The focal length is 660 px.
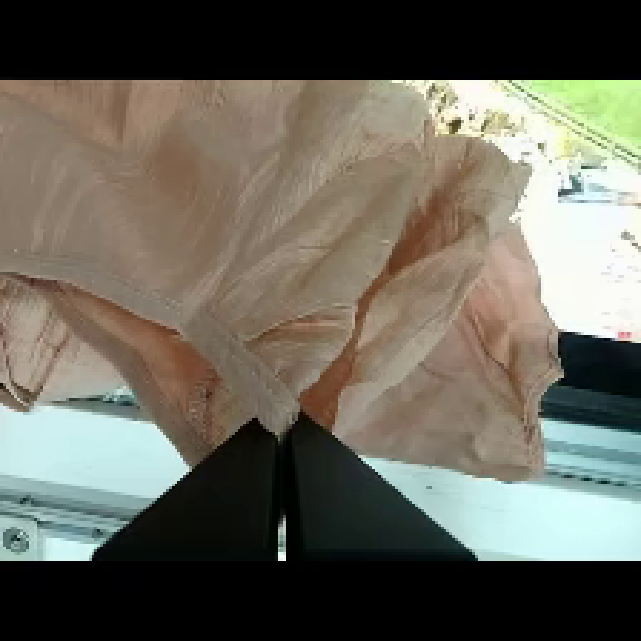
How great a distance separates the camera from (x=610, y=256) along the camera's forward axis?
360 mm

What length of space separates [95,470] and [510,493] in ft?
0.93

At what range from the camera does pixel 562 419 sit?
40.8 centimetres

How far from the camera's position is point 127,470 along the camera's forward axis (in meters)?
0.46

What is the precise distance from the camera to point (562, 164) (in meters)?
0.34

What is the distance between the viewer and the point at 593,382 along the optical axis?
0.40 meters

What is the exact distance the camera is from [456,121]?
340mm

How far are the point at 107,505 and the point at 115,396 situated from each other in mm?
86

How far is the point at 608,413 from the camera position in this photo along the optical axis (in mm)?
402

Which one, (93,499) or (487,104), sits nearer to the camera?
(487,104)

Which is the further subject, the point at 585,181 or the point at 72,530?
the point at 72,530

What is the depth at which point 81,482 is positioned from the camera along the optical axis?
464 mm

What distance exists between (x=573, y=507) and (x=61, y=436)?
0.35 m

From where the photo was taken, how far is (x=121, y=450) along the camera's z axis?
0.45m

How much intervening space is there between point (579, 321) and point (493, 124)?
124mm

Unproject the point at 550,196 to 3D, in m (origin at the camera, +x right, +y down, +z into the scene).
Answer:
(0.145, -0.085, 0.350)

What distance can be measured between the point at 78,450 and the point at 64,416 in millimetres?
27

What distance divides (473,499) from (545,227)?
0.18m

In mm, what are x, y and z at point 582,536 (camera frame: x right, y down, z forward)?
(204, 122, 441)

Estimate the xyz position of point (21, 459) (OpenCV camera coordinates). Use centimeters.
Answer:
(-18.1, 7.4, 46.2)
